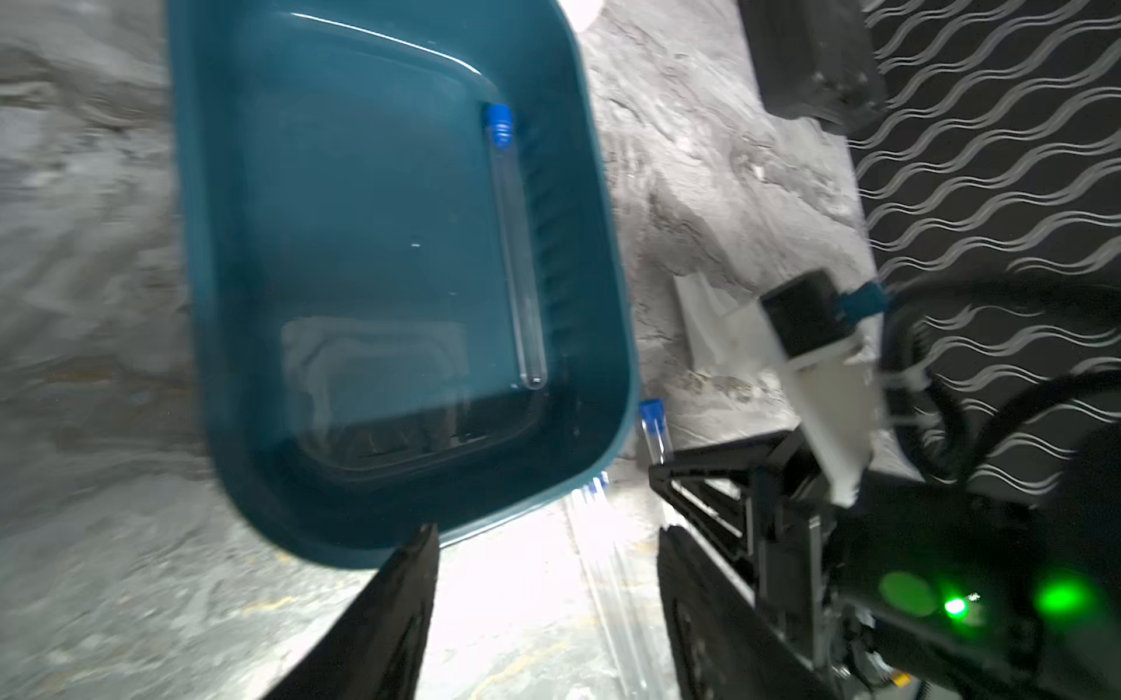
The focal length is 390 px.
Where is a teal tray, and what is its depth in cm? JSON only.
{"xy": [606, 241], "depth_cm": 20.2}
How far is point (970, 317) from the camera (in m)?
0.543
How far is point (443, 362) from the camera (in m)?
0.205
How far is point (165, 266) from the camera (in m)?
0.153
